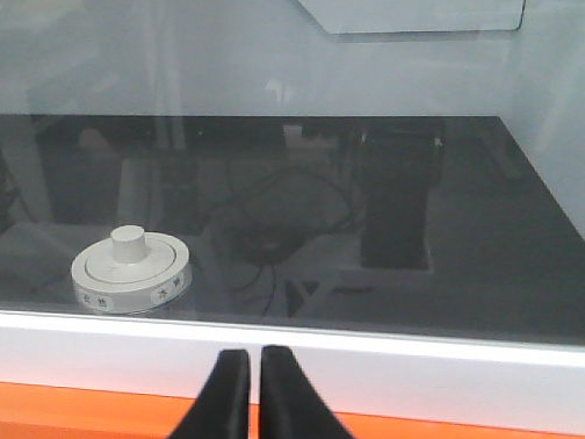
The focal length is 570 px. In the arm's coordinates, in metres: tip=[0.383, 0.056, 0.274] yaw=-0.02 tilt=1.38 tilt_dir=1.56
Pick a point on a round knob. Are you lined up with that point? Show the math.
Round knob: at (129, 239)
Where the gripper would land if lowered straight down: below the picture
Error right in the picture ~ -0.075 m
Error up in the picture ~ 0.216 m
Picture right, in the arm's axes = (cos(yaw), sin(yaw)) = (cos(-0.02), sin(-0.02)) = (1.000, -0.020)
Picture up, in the arm's axes = (-sin(yaw), cos(yaw)) = (0.020, 1.000)
Move = error right * picture right + error up * picture up = -0.075 * (1.000, -0.020) + 0.216 * (0.020, 1.000) = (-0.071, 0.217) m
Target = tip + move = (0.383, 0.056) + (-0.071, 0.217) = (0.312, 0.273) m
Length of the move = sqrt((-0.071)**2 + 0.217**2) = 0.228 m
Lined up (within 0.02 m)? 0.228 >= 0.02, so no
